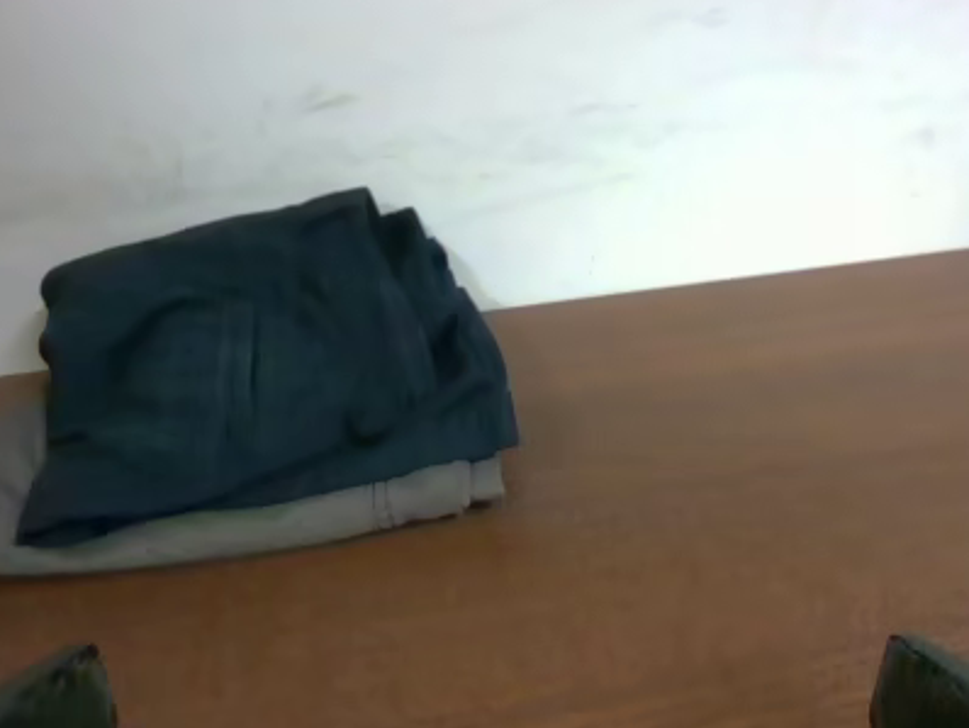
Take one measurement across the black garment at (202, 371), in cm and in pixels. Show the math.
Real size ≈ 24.8 cm
Endpoints: (50, 405), (476, 311)
Size in the image = sqrt((476 - 50)^2 + (405 - 311)^2) = 436 px
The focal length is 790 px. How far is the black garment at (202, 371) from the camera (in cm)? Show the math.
Depth = focal length * real size / size in the image = 790 * 24.8 / 436 = 44.9 cm
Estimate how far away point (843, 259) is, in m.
0.65
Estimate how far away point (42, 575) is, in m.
0.39
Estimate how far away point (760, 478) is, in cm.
41.3
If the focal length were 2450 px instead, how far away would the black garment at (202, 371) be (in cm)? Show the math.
Depth = focal length * real size / size in the image = 2450 * 24.8 / 436 = 139.4 cm
